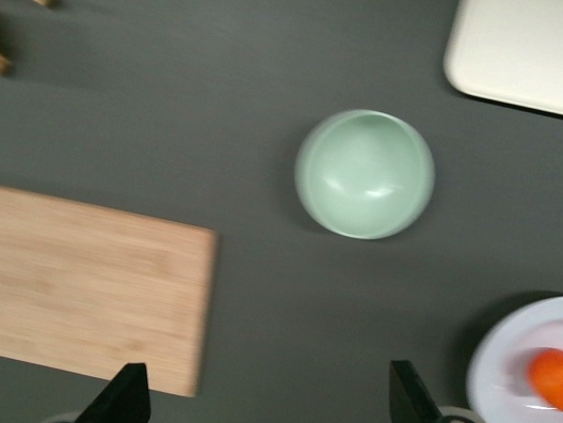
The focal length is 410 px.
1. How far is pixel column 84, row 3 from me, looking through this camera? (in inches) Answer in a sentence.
The estimated depth of pixel column 84, row 3 from the camera is 19.2 in.
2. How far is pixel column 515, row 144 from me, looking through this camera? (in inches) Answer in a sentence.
From where the picture was taken, pixel column 515, row 144 is about 18.1 in away.
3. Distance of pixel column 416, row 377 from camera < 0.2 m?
Yes
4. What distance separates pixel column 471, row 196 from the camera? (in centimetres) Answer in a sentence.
In this image, the depth of pixel column 471, row 196 is roughly 47.5 cm.
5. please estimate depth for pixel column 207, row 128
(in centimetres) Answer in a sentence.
Pixel column 207, row 128 is at a depth of 49.7 cm.
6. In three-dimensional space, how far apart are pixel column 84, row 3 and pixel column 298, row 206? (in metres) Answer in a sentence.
The Euclidean distance from pixel column 84, row 3 to pixel column 298, row 206 measures 0.336 m.
